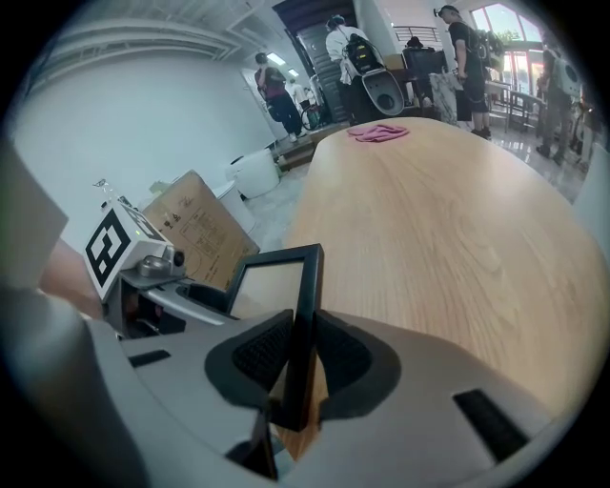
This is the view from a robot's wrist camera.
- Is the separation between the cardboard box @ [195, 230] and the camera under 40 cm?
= no
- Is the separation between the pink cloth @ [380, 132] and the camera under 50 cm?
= yes
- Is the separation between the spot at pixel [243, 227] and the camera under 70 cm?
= no
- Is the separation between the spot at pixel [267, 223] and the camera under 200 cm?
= yes
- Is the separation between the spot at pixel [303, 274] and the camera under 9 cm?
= no
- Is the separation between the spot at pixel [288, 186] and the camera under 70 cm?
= no
